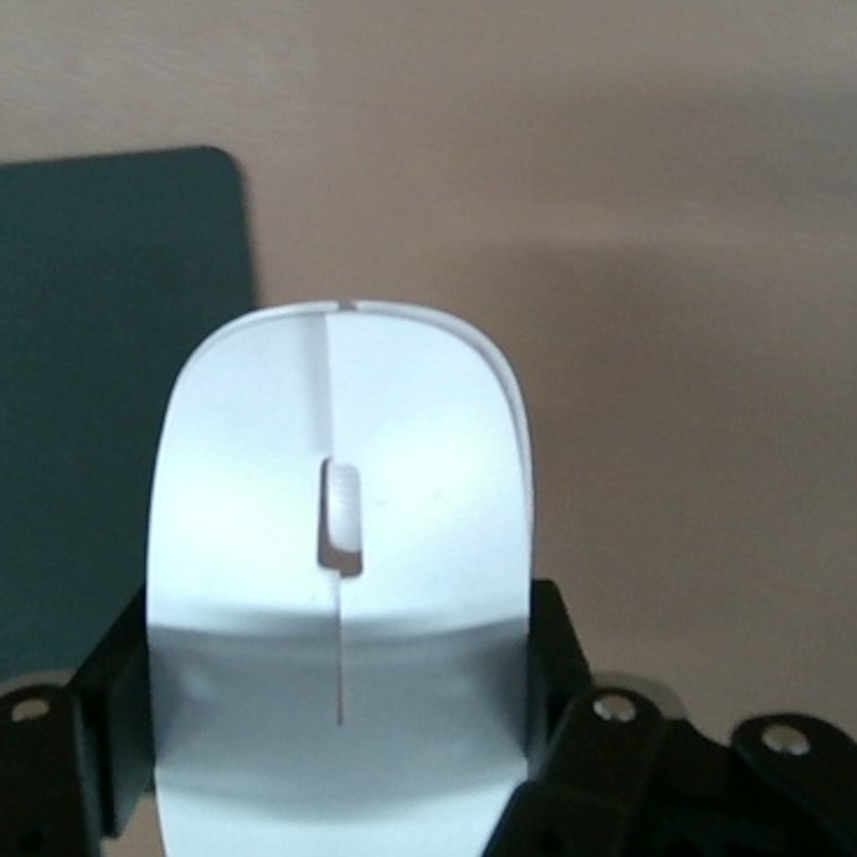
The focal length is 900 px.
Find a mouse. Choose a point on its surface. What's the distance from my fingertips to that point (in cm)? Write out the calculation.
Where the fingertips would meet: at (348, 652), depth ≈ 16.4 cm
Mouse: at (337, 567), depth ≈ 12.7 cm
Ahead = object depth - fingertip depth = 12.7 - 16.4 = -3.7 cm
Right of the fingertips ≈ 0.1 cm
Down from the fingertips ≈ -2.6 cm
Total distance = sqrt(ahead^2 + right^2 + down^2) = sqrt((-3.7)^2 + 0.1^2 + (-2.6)^2) = 4.5 cm
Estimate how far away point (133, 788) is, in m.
0.129
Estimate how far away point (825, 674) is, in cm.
26.8
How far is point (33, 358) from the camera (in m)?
0.259
